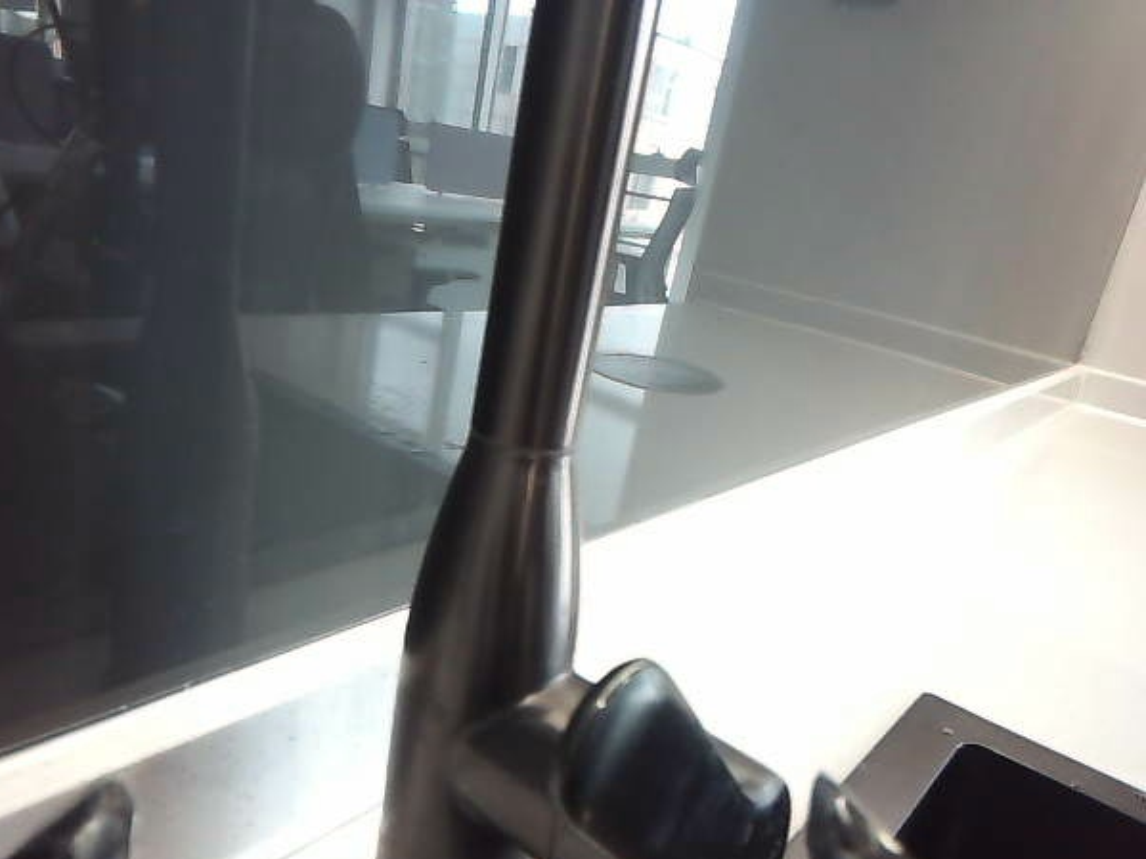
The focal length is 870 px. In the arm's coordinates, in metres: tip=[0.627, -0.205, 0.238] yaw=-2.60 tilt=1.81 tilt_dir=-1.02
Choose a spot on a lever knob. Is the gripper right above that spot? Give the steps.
Lever knob: at (672, 792)
Spot straight below the gripper: below the image
Offset right in the image: about 0.028 m
Offset up in the image: about 0.027 m
Image right, in the arm's axes = (cos(yaw), sin(yaw)) = (cos(-2.60), sin(-2.60)) = (-0.857, -0.516)
Image up, in the arm's axes = (-sin(yaw), cos(yaw)) = (0.516, -0.857)
Move = offset right * image right + offset up * image up = 0.028 * (-0.857, -0.516) + 0.027 * (0.516, -0.857) = (-0.010, -0.038) m
Goal = tip + move = (0.627, -0.205) + (-0.010, -0.038) = (0.617, -0.243) m
Distance to move = sqrt((-0.010)^2 + (-0.038)^2) = 0.039 m
Lined up (within 0.02 m)? 0.039 >= 0.02, so no
